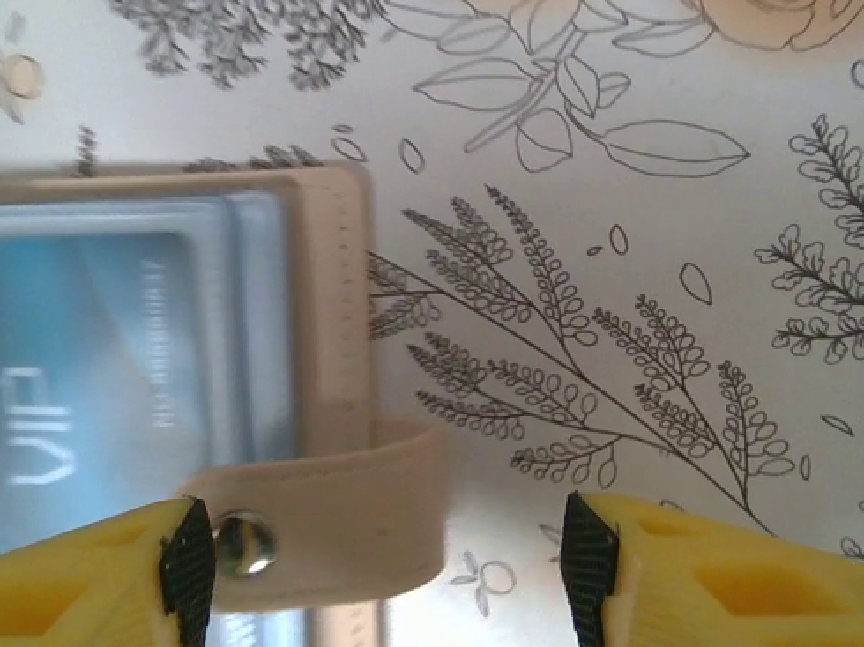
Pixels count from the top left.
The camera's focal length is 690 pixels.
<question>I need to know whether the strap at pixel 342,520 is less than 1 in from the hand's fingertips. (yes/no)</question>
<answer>yes</answer>
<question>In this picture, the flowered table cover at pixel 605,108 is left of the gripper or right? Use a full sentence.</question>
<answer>From the hand's current position, the flowered table cover at pixel 605,108 is to the right.</answer>
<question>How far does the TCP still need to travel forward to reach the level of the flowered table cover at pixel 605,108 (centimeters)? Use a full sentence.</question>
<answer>The approach depth from the fingertips to the flowered table cover at pixel 605,108 is about 3.5 cm.</answer>
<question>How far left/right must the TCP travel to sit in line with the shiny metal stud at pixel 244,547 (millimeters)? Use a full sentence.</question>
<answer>Laterally, the shiny metal stud at pixel 244,547 lies away from the gripper tips by 21 mm left.</answer>
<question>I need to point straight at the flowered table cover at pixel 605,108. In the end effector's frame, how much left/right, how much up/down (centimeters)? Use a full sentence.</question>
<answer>The sideways and vertical offset from the gripper's axis to the flowered table cover at pixel 605,108 is 3.3 cm right and 4.9 cm up.</answer>
